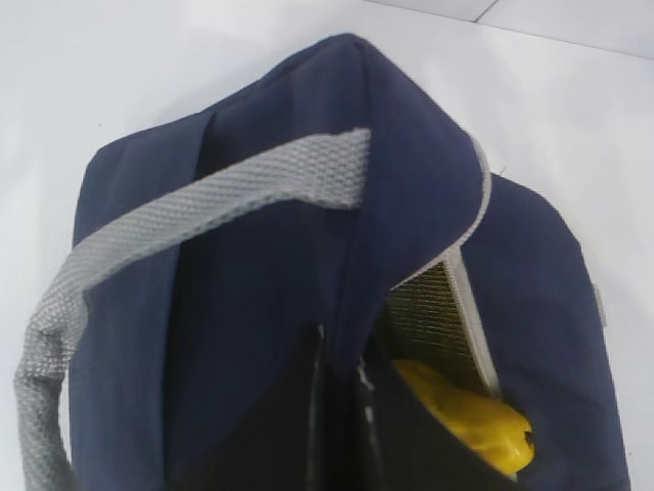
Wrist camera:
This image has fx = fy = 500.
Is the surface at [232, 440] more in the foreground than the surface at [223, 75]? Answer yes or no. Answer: Yes.
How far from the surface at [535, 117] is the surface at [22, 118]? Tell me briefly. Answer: It's about 436 millimeters.
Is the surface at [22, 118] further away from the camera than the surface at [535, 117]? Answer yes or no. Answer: No.
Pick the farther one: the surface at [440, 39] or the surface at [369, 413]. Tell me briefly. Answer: The surface at [440, 39], it's more distant.
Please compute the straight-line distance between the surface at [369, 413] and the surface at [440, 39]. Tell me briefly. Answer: Best guess: 458 millimeters.
